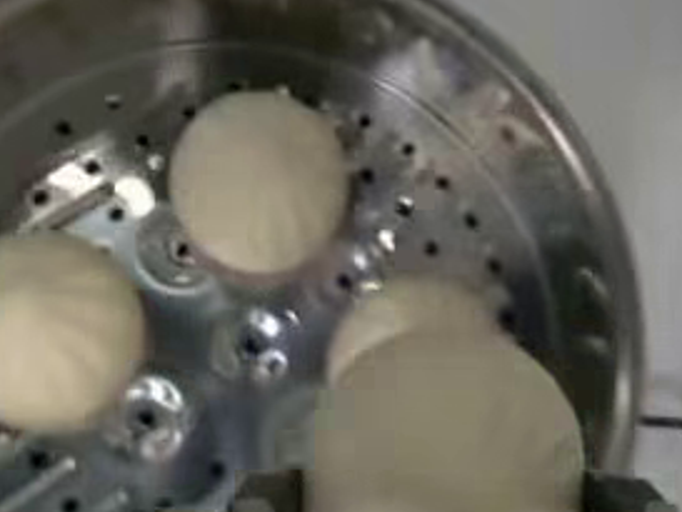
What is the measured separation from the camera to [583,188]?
31.5cm

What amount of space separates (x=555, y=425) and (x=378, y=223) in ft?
0.567

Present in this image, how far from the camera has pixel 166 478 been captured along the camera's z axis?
33.9 cm

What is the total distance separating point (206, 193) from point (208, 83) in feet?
0.248

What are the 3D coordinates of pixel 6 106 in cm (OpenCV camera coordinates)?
(-14.1, -6.3, 36.1)

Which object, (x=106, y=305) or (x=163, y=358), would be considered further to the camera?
(x=163, y=358)

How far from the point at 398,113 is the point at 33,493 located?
228mm

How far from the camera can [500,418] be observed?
22.0 cm

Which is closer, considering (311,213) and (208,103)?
(311,213)

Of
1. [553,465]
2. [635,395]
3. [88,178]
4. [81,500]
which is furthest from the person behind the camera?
[88,178]

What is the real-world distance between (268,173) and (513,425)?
0.158 m

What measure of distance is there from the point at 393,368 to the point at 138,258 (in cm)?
17.2

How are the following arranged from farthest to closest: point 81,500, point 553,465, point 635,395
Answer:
point 81,500, point 635,395, point 553,465

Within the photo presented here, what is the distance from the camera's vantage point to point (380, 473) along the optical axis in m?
0.216

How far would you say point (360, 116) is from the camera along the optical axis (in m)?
0.395

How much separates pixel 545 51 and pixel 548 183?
28.6cm

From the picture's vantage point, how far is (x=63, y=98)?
373mm

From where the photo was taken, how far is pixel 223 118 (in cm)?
34.5

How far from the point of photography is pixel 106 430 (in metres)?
0.340

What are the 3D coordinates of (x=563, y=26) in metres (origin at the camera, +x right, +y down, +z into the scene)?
(0.164, -0.169, 0.599)

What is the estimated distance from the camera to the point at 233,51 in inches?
15.22

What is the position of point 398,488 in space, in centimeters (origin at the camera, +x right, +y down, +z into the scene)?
(1.5, 6.1, 21.3)

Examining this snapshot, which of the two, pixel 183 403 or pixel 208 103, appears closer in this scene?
pixel 183 403
